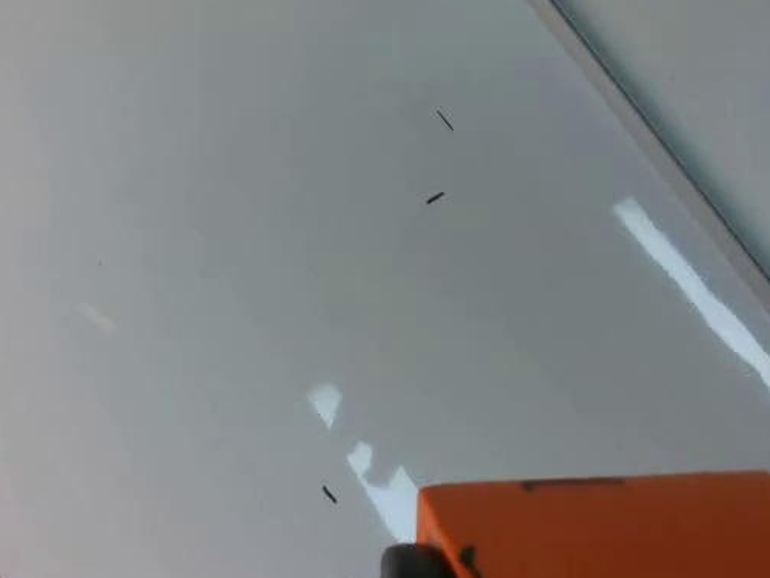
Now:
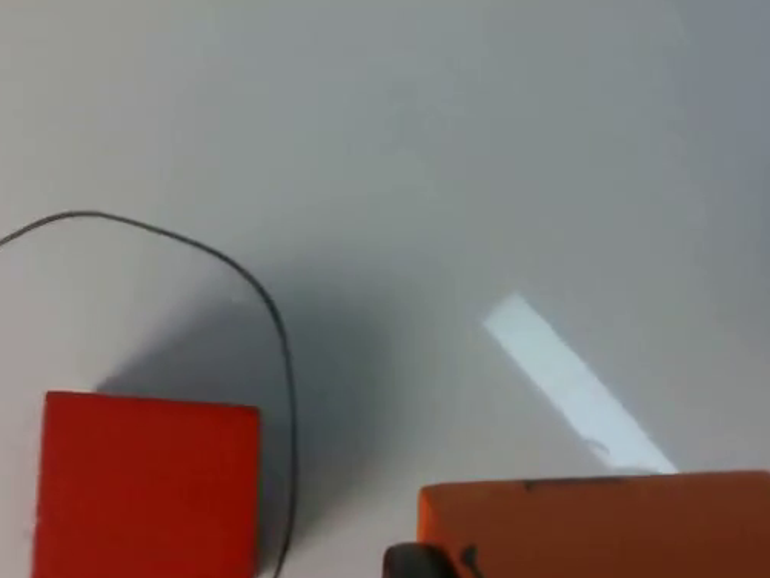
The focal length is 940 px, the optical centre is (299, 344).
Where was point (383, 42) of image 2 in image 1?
out of view
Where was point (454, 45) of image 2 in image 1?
out of view
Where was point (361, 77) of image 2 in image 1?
out of view
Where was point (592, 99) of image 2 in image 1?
out of view
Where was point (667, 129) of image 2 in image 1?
out of view
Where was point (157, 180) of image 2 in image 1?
out of view
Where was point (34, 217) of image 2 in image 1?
out of view
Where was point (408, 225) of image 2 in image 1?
out of view
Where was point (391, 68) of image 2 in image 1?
out of view
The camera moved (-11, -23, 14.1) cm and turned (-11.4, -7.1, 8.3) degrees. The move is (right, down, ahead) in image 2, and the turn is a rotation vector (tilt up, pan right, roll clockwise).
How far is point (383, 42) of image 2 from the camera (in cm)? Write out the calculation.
Match in image 1: out of view, so can't triangulate
Estimated depth ≈ 28.4 cm
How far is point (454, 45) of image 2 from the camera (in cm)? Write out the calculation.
Match in image 1: out of view, so can't triangulate
Estimated depth ≈ 28.5 cm
